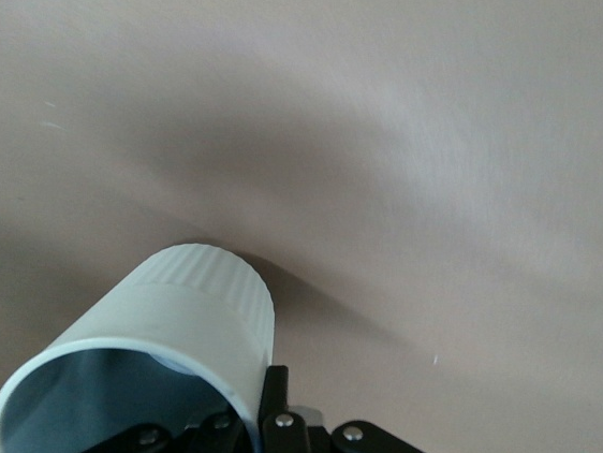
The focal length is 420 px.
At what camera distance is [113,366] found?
0.580ft

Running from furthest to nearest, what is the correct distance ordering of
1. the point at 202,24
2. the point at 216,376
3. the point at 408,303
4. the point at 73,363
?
the point at 408,303
the point at 202,24
the point at 73,363
the point at 216,376

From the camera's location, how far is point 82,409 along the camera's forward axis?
0.505ft

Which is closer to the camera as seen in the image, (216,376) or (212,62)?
(216,376)

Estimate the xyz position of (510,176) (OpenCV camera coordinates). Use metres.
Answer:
(0.094, -0.023, 0.190)

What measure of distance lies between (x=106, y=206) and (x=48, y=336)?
0.09 metres

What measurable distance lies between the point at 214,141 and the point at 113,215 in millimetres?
65

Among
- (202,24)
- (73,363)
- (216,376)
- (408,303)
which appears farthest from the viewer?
(408,303)

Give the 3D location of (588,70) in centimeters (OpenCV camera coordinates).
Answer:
(12.1, -6.6, 17.8)

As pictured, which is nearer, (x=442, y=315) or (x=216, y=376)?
(x=216, y=376)

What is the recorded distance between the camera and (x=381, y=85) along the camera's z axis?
186 millimetres

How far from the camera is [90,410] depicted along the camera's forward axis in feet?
0.52

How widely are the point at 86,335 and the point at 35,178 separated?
13.1 cm

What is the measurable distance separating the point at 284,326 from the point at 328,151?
3.60 inches

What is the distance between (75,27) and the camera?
19.0 centimetres

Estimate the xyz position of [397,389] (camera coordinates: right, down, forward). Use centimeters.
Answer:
(5.0, 8.5, 21.6)

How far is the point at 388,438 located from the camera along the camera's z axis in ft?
0.35

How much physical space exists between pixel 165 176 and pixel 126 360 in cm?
8.8

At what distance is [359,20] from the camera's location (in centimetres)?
18.1

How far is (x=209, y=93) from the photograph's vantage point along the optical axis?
192 mm

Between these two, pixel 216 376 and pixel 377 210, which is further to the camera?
pixel 377 210

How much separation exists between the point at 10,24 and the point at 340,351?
0.739ft

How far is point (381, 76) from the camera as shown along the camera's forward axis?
0.18 meters
